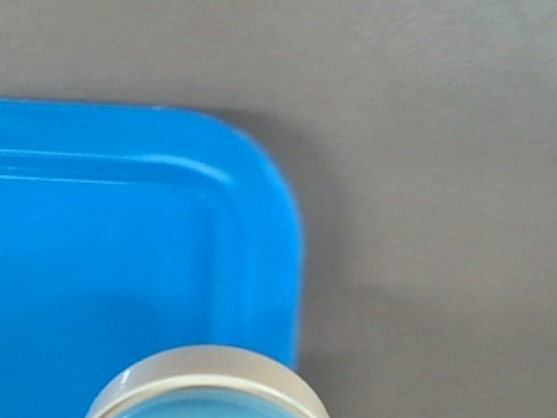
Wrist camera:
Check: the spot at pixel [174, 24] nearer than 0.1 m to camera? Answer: no
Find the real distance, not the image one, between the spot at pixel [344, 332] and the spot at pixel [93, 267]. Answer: Close to 0.08 m.
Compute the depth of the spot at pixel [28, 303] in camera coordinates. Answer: About 0.21 m from the camera.
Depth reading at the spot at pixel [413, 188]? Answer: Around 0.20 m.
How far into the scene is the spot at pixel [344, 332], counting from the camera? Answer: Approximately 0.21 m.
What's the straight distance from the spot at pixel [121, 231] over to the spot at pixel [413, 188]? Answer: Estimated: 0.09 m.
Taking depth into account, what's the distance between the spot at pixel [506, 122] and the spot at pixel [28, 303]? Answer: ~0.16 m
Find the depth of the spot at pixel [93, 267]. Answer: Somewhere near 0.20 m.
